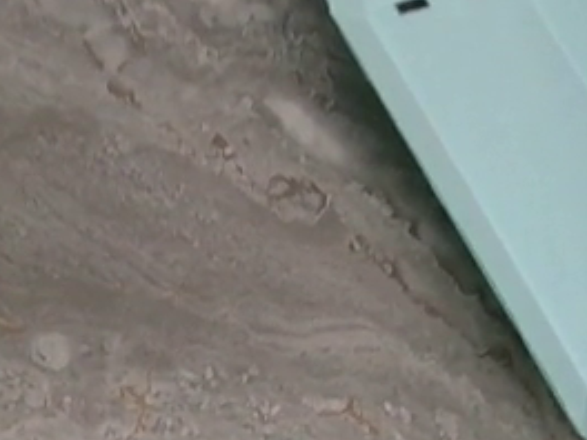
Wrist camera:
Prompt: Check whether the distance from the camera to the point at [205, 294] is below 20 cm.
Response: no

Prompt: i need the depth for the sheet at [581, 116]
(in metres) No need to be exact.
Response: It's about 0.36 m away.

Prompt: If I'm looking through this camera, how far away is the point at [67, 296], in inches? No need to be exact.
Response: Approximately 9 in.

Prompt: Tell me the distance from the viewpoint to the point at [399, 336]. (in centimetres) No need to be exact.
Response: Around 28 cm.

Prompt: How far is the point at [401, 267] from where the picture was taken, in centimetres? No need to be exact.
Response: I'd estimate 29 cm.

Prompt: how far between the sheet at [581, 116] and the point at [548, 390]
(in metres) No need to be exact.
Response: approx 0.12 m

